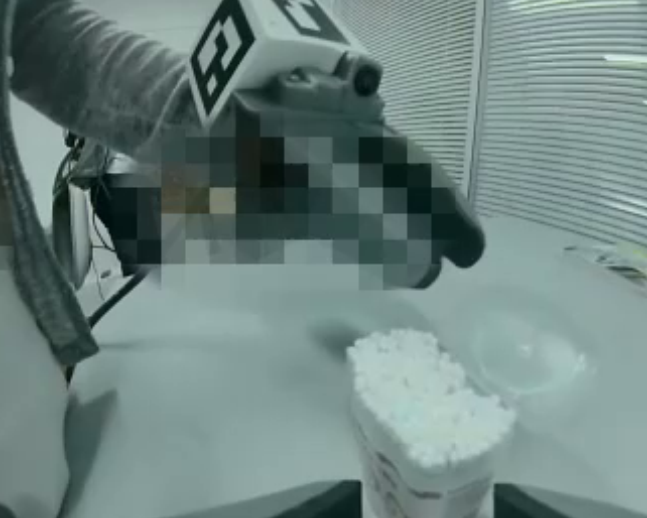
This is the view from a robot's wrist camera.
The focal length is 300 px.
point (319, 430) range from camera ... 173 millimeters.
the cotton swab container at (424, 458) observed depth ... 67 millimeters.
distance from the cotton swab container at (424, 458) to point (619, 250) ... 685 millimeters.
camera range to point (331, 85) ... 166 millimeters.
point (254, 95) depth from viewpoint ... 155 millimeters.
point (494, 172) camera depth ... 925 millimeters.
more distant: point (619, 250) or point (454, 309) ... Point (619, 250).
